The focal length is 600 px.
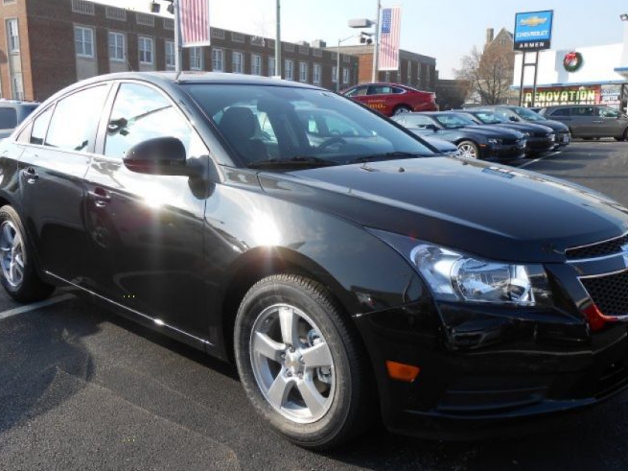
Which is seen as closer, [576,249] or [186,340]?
[576,249]

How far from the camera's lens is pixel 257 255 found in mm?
2611

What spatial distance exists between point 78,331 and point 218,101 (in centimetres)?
189

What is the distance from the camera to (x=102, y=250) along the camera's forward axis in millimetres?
3457

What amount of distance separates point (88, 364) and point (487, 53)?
73970 millimetres

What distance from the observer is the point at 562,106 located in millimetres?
27629

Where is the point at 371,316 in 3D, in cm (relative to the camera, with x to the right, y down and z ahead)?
(22, 30, 224)

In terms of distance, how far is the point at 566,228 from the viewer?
7.84ft

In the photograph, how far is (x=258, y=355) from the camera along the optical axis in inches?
107

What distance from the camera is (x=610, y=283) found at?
7.64ft

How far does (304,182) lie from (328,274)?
542mm

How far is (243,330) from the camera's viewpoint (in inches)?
108

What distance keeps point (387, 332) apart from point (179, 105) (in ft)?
5.88

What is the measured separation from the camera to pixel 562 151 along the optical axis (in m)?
19.3

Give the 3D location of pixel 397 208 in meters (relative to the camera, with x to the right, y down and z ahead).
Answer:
(0.34, -0.11, 2.40)

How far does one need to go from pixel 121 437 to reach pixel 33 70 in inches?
1766

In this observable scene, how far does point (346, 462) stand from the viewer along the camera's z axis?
250 centimetres

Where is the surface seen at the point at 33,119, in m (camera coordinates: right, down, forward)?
(-2.14, -0.88, 4.58)

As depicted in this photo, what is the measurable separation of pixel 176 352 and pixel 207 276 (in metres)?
1.03

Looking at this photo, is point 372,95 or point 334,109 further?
point 372,95

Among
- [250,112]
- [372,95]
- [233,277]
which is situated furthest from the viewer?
[372,95]

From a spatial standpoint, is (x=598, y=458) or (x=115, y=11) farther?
(x=115, y=11)

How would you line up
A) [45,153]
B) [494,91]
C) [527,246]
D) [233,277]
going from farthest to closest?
[494,91] > [45,153] > [233,277] > [527,246]
